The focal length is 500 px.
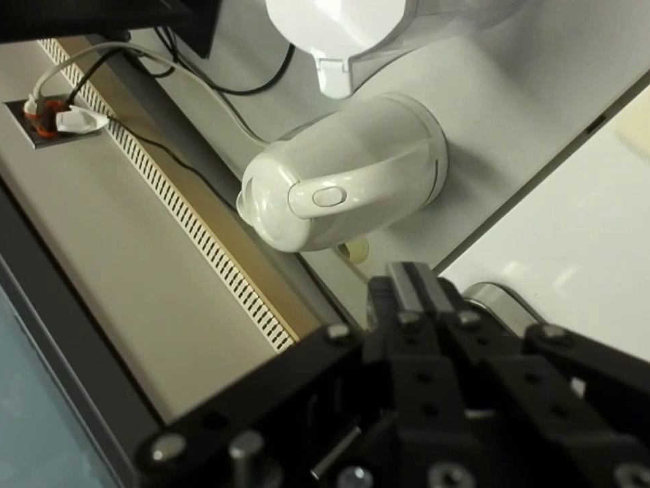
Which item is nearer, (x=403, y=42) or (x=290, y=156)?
(x=403, y=42)

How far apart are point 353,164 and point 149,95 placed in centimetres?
57.6

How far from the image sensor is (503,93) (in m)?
0.553

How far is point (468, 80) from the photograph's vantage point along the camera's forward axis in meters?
0.571

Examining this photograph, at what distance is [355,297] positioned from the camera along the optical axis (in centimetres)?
81.5

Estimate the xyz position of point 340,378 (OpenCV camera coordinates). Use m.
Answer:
(0.004, 0.031, 0.115)

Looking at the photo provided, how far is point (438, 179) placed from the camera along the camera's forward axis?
0.617 meters

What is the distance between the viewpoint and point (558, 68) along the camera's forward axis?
1.677 feet

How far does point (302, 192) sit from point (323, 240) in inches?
2.74

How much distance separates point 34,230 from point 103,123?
221 millimetres

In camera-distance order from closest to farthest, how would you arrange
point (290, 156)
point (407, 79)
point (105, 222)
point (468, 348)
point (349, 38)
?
point (468, 348)
point (349, 38)
point (290, 156)
point (407, 79)
point (105, 222)

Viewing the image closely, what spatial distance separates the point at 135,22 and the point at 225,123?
331mm

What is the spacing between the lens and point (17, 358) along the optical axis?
0.729 m

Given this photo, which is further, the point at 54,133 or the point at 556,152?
the point at 54,133

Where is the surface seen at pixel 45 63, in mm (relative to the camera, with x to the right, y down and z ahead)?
(-531, -343, 942)

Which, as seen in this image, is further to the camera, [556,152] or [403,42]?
[556,152]

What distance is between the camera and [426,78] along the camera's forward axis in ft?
1.984

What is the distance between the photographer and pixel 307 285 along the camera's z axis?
825 mm

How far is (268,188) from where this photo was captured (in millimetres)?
525

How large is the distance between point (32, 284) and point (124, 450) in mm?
273

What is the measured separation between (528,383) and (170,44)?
95.3 centimetres

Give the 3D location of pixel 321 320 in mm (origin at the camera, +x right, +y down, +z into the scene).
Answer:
(-6, 121, 783)

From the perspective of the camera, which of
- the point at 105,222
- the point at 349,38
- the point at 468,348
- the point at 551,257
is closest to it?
the point at 468,348
